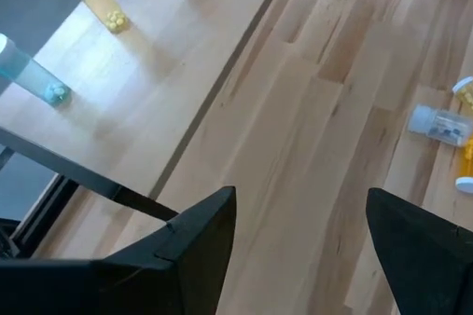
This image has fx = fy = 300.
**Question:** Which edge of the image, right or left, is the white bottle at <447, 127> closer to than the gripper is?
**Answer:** right

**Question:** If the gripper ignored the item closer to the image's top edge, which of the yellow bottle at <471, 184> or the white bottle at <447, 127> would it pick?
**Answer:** the yellow bottle

